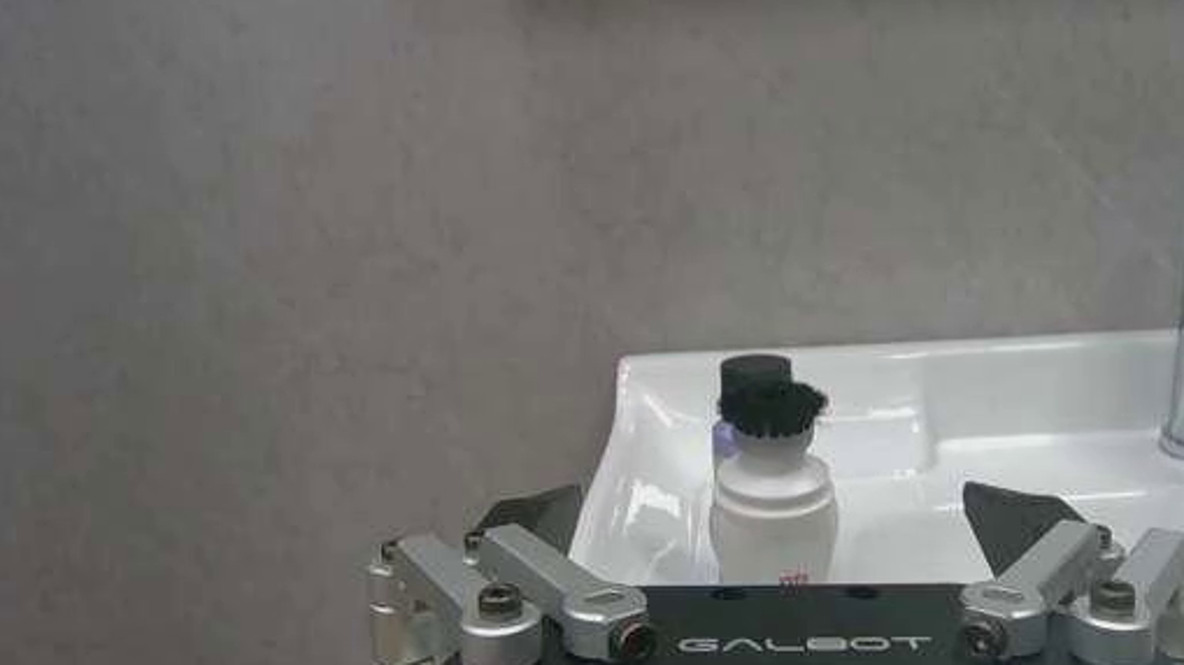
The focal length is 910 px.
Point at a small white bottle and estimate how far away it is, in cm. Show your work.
Pixel: (773, 522)
Edge pixels: (715, 483), (831, 483)
Apparent size = 831 - 715 = 116 px
Real size ≈ 3.7 cm
Depth = focal length × real size / apparent size = 910 × 3.7 / 116 = 29.0 cm
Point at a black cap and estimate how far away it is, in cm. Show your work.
Pixel: (766, 410)
Edge pixels: (719, 409), (822, 409)
Apparent size = 822 - 719 = 103 px
Real size ≈ 3.3 cm
Depth = focal length × real size / apparent size = 910 × 3.3 / 103 = 29.2 cm
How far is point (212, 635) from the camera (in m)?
0.699
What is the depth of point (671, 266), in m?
0.645
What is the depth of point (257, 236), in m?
0.639
